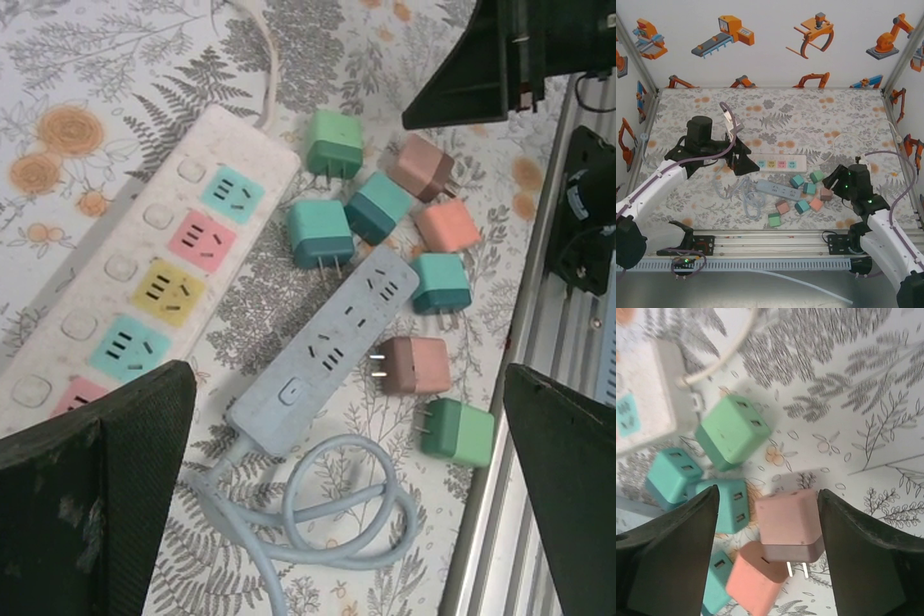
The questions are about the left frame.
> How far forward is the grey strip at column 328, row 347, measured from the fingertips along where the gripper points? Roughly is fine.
Approx. 12 centimetres.
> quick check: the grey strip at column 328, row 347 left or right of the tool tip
Left.
